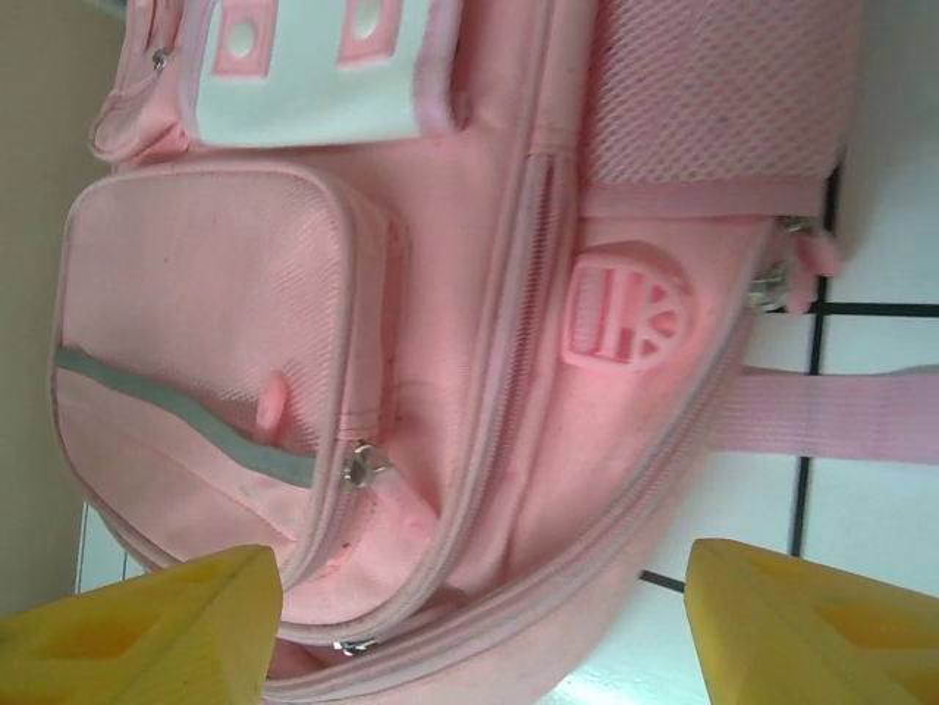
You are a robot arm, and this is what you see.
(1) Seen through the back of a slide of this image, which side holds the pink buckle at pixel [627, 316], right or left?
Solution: left
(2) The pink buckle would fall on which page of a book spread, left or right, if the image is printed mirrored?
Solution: left
